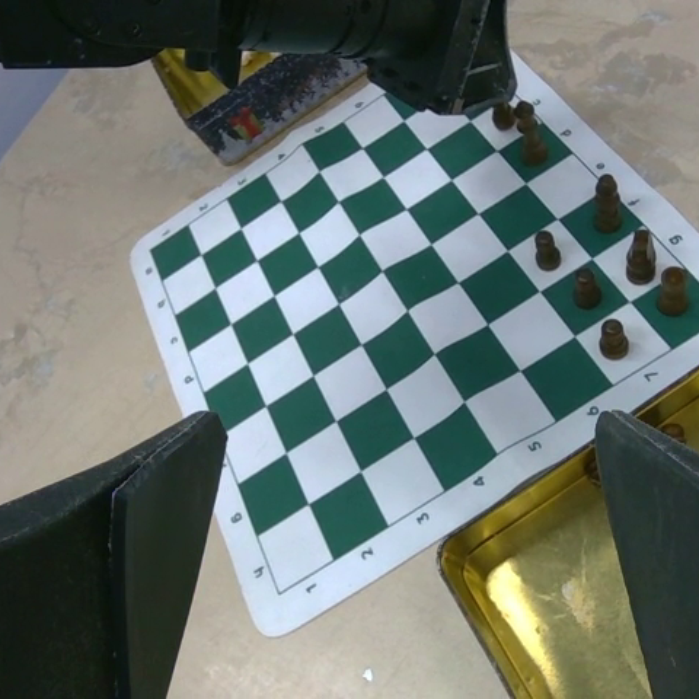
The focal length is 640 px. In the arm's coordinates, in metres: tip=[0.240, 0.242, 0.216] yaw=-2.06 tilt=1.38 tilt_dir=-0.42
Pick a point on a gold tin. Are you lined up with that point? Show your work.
Gold tin: at (529, 559)
Going straight down, the gripper lands at: (541, 560)
Error right in the picture ≈ -0.007 m
Error up in the picture ≈ 0.000 m
Picture right, in the arm's axes = (cos(yaw), sin(yaw)) = (cos(-2.06), sin(-2.06)) = (-0.470, -0.883)
Picture up, in the arm's axes = (-sin(yaw), cos(yaw)) = (0.883, -0.470)
Move = error right × picture right + error up × picture up = -0.007 × (-0.470, -0.883) + 0.000 × (0.883, -0.470) = (0.003, 0.006) m
New position = tip + move = (0.240, 0.242) + (0.003, 0.006) = (0.243, 0.248) m
Distance to move = √(0.003² + 0.006²) = 0.007 m
Lined up (within 0.02 m)? 0.007 < 0.02, so yes
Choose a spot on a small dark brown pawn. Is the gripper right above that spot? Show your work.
Small dark brown pawn: at (615, 345)
Going straight down, the gripper lands at: (541, 560)
Error right in the picture ≈ 0.051 m
Error up in the picture ≈ 0.106 m
Picture right, in the arm's axes = (cos(yaw), sin(yaw)) = (cos(-2.06), sin(-2.06)) = (-0.470, -0.883)
Picture up, in the arm's axes = (-sin(yaw), cos(yaw)) = (0.883, -0.470)
Move = error right × picture right + error up × picture up = 0.051 × (-0.470, -0.883) + 0.106 × (0.883, -0.470) = (0.070, -0.095) m
New position = tip + move = (0.240, 0.242) + (0.070, -0.095) = (0.310, 0.147) m
Distance to move = √(0.070² + (-0.095)²) = 0.118 m
Lined up (within 0.02 m)? 0.118 ≥ 0.02, so no
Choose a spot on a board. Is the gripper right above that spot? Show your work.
Board: at (379, 342)
Going straight down, the gripper lands at: (541, 560)
Error right in the picture ≈ -0.090 m
Error up in the picture ≈ 0.137 m
Picture right, in the arm's axes = (cos(yaw), sin(yaw)) = (cos(-2.06), sin(-2.06)) = (-0.470, -0.883)
Picture up, in the arm's axes = (-sin(yaw), cos(yaw)) = (0.883, -0.470)
Move = error right × picture right + error up × picture up = -0.090 × (-0.470, -0.883) + 0.137 × (0.883, -0.470) = (0.163, 0.015) m
New position = tip + move = (0.240, 0.242) + (0.163, 0.015) = (0.403, 0.257) m
Distance to move = √(0.163² + 0.015²) = 0.164 m
Lined up (within 0.02 m)? 0.164 ≥ 0.02, so no
